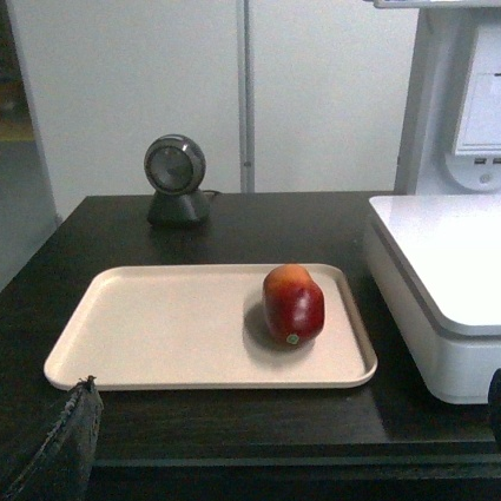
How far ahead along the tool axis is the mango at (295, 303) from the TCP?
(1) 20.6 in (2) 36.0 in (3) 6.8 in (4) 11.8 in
4
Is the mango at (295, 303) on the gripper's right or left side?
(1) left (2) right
2
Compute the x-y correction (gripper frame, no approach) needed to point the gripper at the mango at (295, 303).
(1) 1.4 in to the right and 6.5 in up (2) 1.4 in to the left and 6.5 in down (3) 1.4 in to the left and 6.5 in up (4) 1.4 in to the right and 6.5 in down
4
